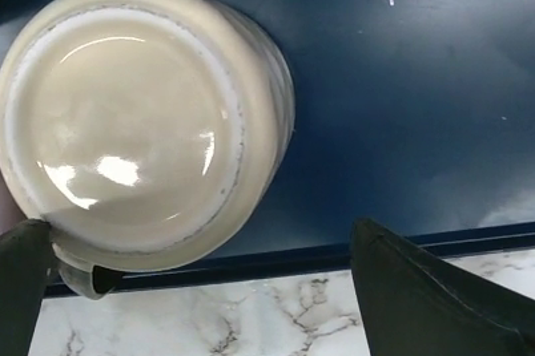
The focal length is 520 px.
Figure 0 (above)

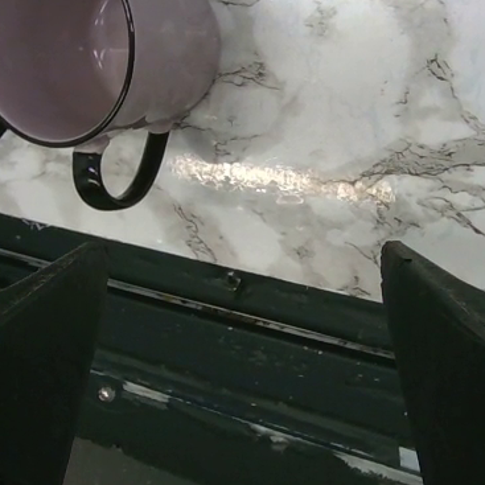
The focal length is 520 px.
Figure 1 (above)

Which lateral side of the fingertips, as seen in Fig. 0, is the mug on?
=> left
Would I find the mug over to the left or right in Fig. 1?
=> left
